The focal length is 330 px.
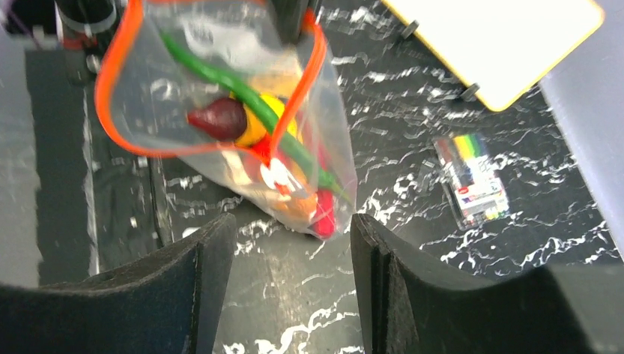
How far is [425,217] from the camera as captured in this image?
0.476m

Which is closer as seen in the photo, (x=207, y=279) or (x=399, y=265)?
(x=399, y=265)

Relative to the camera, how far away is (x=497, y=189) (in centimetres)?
51.1

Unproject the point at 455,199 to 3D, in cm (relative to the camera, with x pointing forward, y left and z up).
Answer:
(48.7, -21.6, -3.3)

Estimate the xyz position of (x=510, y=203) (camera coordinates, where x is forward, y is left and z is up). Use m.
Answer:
(0.527, -0.323, -0.043)

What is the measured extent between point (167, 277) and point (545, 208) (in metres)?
0.635

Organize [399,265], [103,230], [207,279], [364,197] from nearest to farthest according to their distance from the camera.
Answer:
[399,265] < [207,279] < [103,230] < [364,197]

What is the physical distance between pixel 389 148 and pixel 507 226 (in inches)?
8.92

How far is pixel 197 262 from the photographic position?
9.4 cm

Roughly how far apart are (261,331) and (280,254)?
91 millimetres

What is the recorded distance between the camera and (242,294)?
38.1cm

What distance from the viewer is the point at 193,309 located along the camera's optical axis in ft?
0.296

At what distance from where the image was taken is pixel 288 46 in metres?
0.210

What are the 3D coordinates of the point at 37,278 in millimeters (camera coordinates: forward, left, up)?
(334, 288, -106)

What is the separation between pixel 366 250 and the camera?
11.1cm

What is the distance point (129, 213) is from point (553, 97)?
755 mm

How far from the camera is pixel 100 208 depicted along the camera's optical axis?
37.0 cm

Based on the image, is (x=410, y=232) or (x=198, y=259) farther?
(x=410, y=232)

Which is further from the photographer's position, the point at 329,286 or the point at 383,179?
the point at 383,179

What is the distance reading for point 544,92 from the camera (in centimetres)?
63.3

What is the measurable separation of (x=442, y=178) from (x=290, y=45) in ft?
1.243

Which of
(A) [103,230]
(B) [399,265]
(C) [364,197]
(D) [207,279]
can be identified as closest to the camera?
(B) [399,265]

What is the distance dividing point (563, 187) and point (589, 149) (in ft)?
0.323
